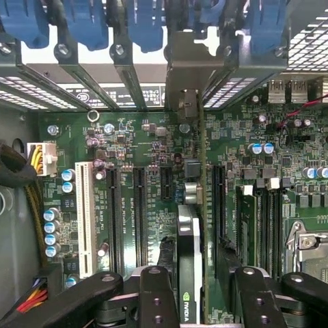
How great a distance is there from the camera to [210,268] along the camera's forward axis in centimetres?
21.4

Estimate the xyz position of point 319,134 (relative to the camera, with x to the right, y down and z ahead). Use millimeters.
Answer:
(128, -24, 212)

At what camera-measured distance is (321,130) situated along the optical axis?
21.2cm

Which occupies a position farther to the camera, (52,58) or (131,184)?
(131,184)

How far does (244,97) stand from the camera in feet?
0.68

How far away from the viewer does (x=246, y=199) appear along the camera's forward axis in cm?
19.7

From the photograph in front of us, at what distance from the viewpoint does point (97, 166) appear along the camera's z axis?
0.664 ft

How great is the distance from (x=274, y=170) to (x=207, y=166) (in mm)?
56

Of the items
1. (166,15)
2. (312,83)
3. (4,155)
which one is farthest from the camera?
(312,83)

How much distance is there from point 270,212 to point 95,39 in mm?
180

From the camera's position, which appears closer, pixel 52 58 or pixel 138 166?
pixel 52 58

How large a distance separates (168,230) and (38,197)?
10.2cm

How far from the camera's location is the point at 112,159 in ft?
0.69

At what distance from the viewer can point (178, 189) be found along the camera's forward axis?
21.2cm

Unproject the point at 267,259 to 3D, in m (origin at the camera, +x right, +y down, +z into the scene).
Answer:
(0.085, 0.078, 0.213)

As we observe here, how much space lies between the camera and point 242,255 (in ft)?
0.70

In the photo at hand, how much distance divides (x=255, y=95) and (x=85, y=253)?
0.571ft
